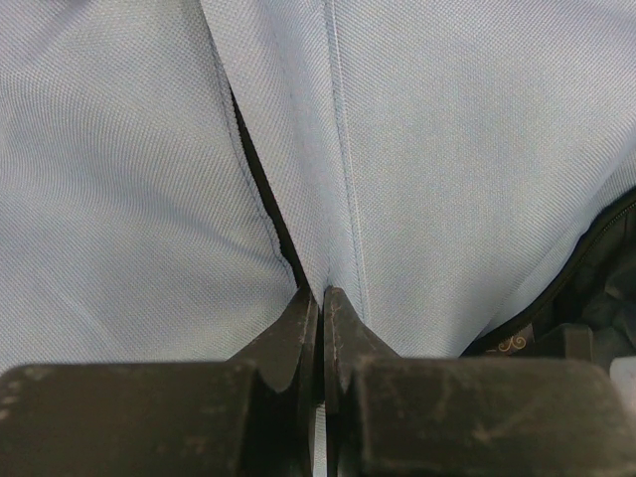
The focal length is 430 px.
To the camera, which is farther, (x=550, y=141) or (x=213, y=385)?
(x=550, y=141)

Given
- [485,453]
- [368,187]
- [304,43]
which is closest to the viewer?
[485,453]

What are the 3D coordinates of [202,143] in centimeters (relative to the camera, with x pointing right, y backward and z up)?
(-3.8, -14.3, 3.1)

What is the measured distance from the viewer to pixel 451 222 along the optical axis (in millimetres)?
166

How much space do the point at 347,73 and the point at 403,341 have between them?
10.7 cm

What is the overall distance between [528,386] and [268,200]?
12.1cm

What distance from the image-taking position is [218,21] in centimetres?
12.4

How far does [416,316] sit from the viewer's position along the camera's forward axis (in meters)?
0.175

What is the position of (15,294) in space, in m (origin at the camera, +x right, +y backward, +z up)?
(-0.106, -0.151, -0.020)

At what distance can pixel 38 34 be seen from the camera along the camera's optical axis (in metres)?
0.137

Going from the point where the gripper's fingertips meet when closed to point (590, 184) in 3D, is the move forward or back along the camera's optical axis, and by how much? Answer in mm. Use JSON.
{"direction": "forward", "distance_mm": 22}

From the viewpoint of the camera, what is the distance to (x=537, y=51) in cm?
15.9

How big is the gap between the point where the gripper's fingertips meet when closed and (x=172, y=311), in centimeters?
5.5

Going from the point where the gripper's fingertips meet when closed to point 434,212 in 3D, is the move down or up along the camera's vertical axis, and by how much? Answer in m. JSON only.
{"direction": "up", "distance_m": 0.029}

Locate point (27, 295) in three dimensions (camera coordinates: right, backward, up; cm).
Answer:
(-10.2, -15.1, -2.0)

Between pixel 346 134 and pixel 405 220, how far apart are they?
0.040 m

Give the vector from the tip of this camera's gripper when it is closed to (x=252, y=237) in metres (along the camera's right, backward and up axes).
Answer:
(-0.023, -0.004, 0.019)

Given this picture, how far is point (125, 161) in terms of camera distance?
0.144m

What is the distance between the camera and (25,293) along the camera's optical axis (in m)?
0.151

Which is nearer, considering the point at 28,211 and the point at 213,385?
the point at 213,385

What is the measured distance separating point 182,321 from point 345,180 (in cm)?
7.9

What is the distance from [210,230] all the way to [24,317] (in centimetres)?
7.2

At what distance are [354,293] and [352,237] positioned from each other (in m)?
0.021

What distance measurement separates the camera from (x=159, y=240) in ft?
0.499

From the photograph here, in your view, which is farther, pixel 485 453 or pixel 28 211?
pixel 28 211

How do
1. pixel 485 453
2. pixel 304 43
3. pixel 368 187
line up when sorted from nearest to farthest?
pixel 485 453 → pixel 304 43 → pixel 368 187

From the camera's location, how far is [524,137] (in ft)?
0.537
